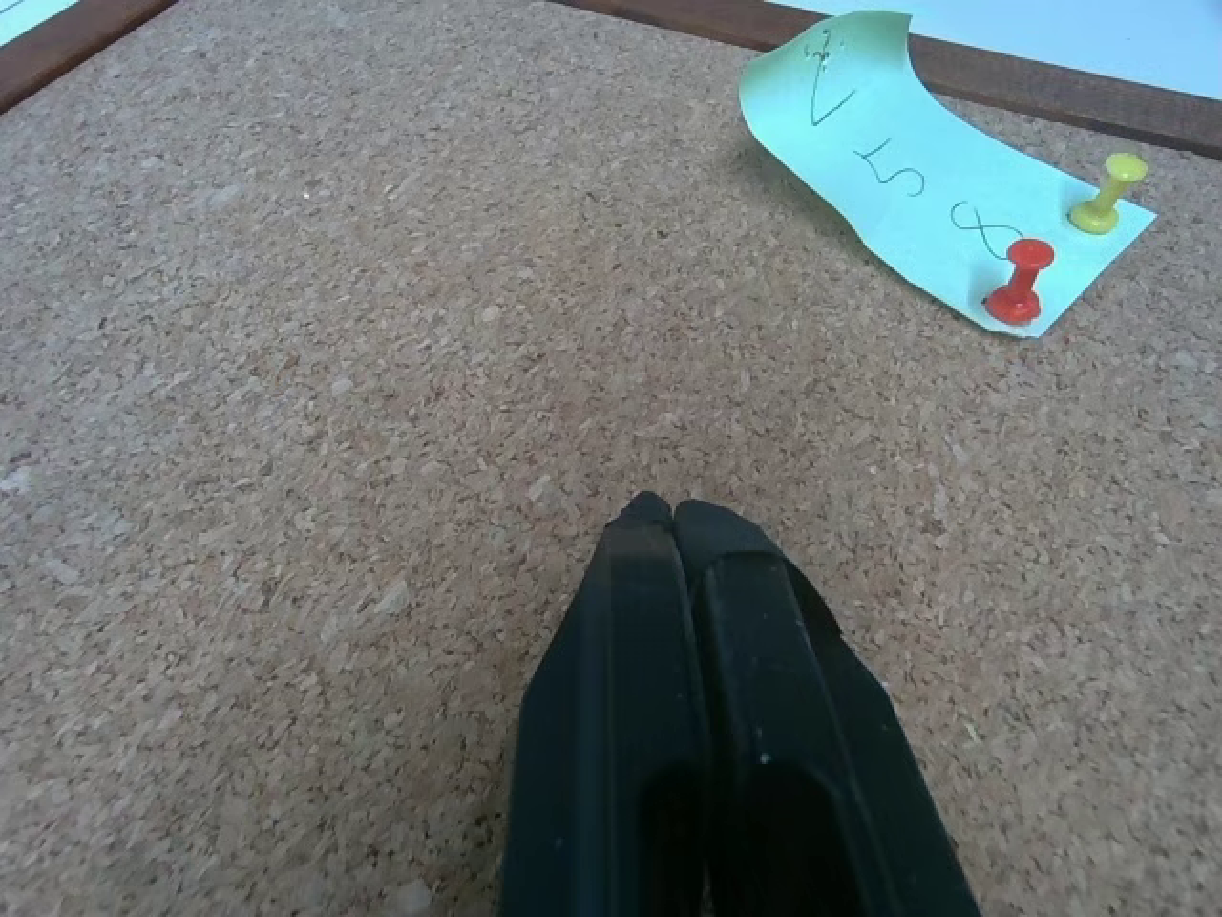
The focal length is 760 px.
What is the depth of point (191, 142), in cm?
15.5
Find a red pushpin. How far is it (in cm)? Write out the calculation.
Position in the image: (1020, 285)
Edge pixels: (1004, 321), (1043, 242)
Apparent span = √((1043 - 1004)² + (321 - 242)²) = 88 px
True span ≈ 1.4 cm
Distance = focal length × true span / apparent span = 760 × 1.4 / 88 = 12.1 cm
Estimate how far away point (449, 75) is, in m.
0.169
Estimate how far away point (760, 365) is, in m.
0.123
